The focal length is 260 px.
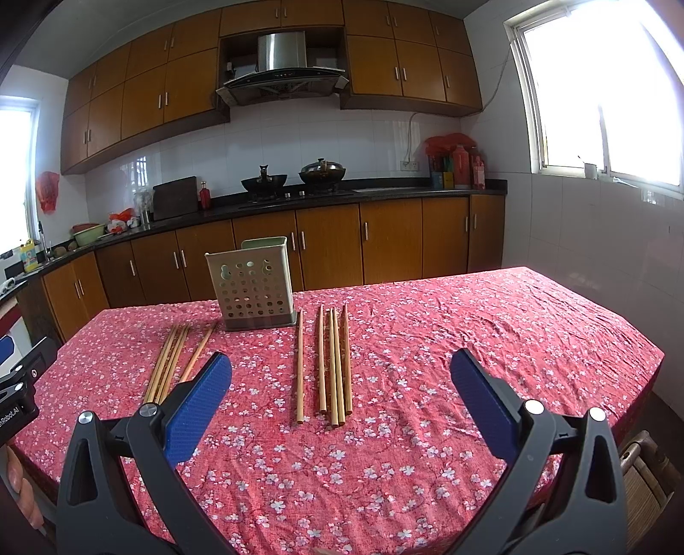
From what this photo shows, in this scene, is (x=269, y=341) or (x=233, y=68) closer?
(x=269, y=341)

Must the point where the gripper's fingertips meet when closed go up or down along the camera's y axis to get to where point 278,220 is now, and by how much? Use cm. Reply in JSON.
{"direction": "up", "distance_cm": 36.6}

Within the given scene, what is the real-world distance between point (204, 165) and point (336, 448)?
2.165 metres

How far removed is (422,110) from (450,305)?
6.704 feet

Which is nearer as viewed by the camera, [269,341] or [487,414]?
[487,414]

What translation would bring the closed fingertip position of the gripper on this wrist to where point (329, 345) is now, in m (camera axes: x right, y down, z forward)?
(-0.018, 0.062, 0.245)

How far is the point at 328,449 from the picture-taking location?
0.213 metres

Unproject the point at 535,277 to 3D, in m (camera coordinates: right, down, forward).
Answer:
(0.514, 0.000, 0.562)

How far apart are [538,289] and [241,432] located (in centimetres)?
64.1

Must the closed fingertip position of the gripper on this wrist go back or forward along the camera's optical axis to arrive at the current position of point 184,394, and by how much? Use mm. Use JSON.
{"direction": "back", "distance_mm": 53}

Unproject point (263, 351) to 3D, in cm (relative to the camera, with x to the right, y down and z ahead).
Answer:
(-11.7, 11.1, 37.4)

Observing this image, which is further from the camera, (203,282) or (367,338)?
(203,282)

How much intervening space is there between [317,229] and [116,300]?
158.7 centimetres

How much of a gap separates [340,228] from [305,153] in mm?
802

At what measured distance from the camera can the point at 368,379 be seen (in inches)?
12.02

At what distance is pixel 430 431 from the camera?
220 millimetres

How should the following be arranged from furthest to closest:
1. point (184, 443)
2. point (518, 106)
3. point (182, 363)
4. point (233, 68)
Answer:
point (233, 68) > point (518, 106) > point (182, 363) > point (184, 443)

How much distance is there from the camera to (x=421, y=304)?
48.9cm

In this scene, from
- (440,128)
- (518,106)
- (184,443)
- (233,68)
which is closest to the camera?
(184,443)

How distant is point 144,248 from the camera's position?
1.349m

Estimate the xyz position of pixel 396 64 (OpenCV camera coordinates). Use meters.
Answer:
(0.403, -1.546, 1.418)

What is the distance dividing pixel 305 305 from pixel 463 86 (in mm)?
2158

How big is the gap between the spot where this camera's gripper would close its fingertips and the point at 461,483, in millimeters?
176

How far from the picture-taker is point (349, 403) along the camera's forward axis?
0.871ft

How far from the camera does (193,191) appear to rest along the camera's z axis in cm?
176.3

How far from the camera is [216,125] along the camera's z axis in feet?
5.510

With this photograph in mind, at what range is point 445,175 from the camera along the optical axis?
74.77 inches
